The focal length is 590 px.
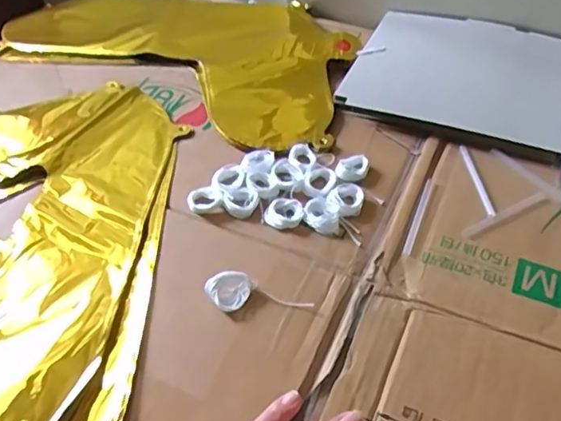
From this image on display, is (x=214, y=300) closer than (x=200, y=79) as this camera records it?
Yes

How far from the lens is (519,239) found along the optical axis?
457mm

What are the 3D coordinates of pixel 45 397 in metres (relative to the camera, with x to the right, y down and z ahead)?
(-0.151, 0.120, 0.376)

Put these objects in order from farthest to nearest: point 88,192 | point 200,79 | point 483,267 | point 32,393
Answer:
1. point 200,79
2. point 88,192
3. point 483,267
4. point 32,393

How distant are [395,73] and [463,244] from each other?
0.211 meters

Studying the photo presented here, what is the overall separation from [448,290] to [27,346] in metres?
0.294

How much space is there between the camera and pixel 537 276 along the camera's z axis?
1.420 ft

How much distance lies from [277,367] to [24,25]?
559mm

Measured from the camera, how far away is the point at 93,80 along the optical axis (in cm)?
62.7

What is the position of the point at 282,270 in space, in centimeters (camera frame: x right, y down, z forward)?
(0.2, 4.5, 44.2)

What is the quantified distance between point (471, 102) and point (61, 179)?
0.378 m

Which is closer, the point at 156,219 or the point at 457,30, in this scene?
the point at 156,219

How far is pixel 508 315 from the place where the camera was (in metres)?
0.408

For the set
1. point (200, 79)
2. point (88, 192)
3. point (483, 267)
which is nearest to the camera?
point (483, 267)

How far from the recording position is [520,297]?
1.374 ft

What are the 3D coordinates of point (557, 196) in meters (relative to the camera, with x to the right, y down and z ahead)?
(0.222, -0.011, 0.485)

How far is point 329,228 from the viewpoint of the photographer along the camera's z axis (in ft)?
1.523

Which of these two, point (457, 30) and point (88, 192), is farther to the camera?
point (457, 30)

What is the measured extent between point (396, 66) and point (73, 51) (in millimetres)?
363

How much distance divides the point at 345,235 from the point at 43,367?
0.237m

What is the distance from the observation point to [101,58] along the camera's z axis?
66.0cm

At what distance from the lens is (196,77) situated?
61.7 centimetres

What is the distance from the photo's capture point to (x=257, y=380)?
15.04 inches
